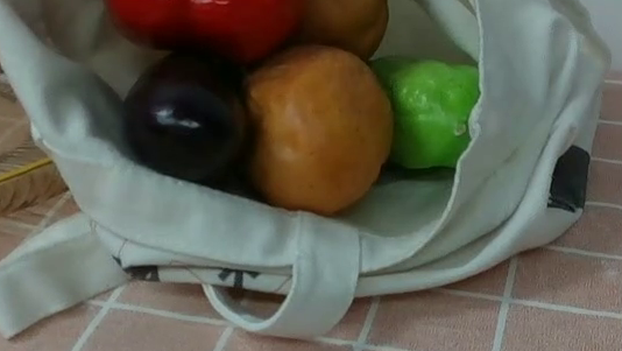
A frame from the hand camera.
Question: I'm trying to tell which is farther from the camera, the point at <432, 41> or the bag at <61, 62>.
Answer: The point at <432, 41>.

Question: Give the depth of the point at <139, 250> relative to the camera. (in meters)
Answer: Approx. 0.374 meters.

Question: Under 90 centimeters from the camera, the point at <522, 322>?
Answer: Yep.

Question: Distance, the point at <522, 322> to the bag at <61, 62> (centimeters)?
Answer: Approx. 18.6 centimeters.

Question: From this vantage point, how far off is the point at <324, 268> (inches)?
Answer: Approx. 14.2 inches.

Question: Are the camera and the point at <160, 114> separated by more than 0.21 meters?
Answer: Yep.

